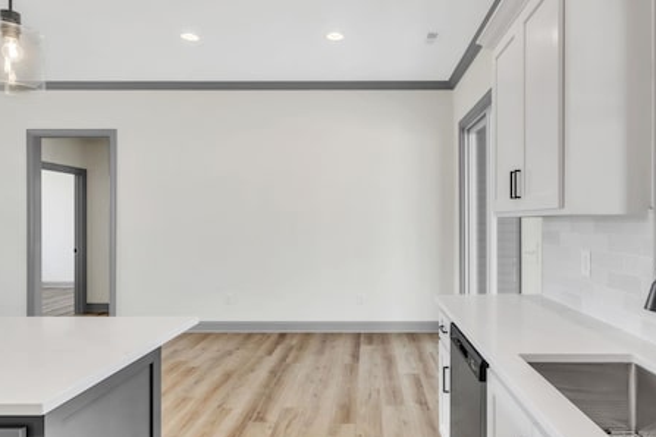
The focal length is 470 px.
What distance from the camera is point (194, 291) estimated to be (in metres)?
5.32

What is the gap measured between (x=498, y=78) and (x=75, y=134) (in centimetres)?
485

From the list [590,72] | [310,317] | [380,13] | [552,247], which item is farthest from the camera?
[310,317]

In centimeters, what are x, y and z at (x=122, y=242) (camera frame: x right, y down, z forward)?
(-225, 27, 539)

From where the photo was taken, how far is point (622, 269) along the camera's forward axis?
1.70 m

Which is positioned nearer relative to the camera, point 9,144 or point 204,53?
point 204,53

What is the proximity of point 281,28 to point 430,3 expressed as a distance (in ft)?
3.98

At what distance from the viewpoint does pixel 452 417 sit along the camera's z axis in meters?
2.01

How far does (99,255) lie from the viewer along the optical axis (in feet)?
24.1

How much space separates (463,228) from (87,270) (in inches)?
220

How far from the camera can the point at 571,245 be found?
2.14m

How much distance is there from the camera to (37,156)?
5.60 metres

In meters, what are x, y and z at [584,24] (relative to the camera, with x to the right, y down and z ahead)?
(0.89, -0.67, 1.55)

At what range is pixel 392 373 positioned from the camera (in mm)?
3806

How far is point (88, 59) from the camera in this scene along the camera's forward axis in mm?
4671

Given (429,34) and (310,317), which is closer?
(429,34)

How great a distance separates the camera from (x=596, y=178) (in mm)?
1553

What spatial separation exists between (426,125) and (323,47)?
1.55 metres

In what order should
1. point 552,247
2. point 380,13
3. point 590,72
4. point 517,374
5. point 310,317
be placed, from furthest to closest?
point 310,317 > point 380,13 > point 552,247 > point 590,72 > point 517,374

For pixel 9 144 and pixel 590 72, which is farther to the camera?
pixel 9 144

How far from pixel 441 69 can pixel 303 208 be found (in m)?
2.06

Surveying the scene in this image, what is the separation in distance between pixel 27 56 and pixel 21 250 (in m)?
4.10

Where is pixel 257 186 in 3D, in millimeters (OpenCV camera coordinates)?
(-762, -345, 5272)
